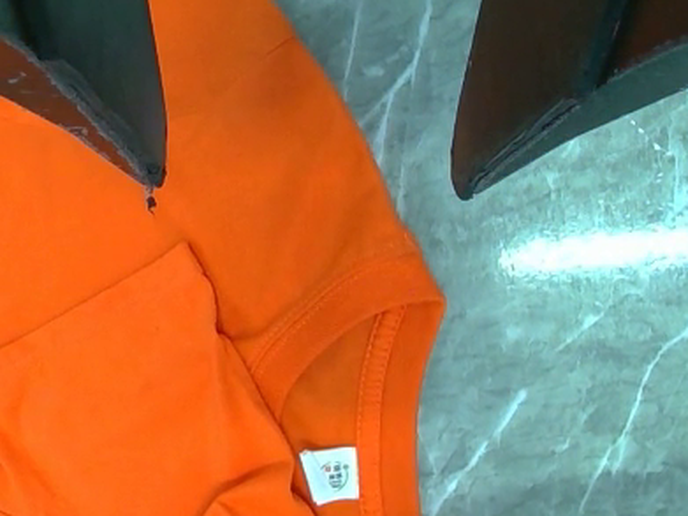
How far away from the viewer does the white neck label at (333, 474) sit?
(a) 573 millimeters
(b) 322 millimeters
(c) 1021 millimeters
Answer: b
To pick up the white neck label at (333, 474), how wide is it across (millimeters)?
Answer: 25 millimeters
